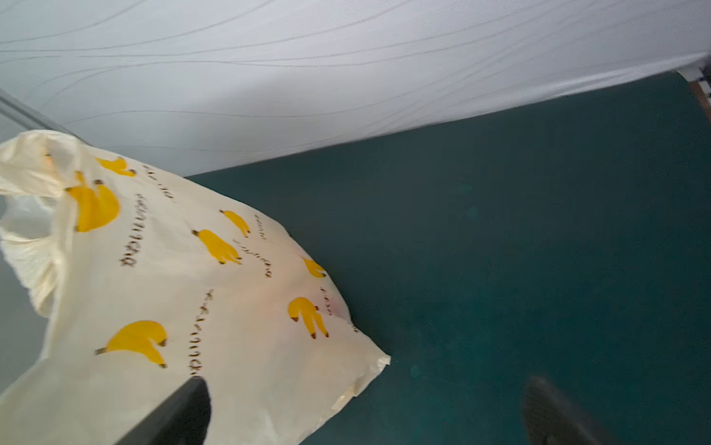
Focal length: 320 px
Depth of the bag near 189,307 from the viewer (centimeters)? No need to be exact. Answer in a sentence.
In camera coordinates, the bag near 189,307 has a depth of 26 centimeters.
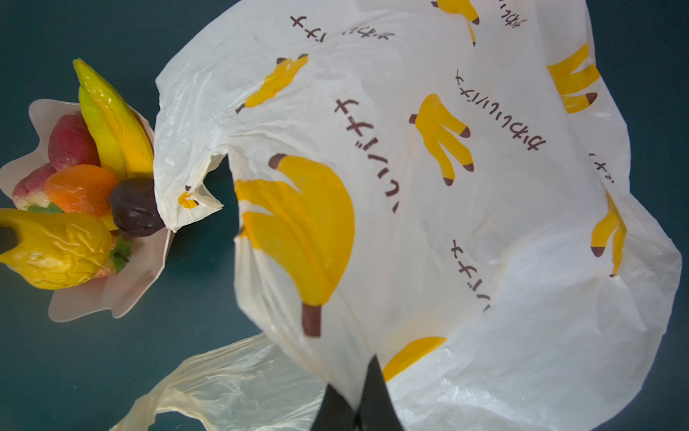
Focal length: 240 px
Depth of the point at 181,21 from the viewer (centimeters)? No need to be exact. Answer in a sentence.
In camera coordinates, the point at 181,21 has a depth of 33 centimeters.
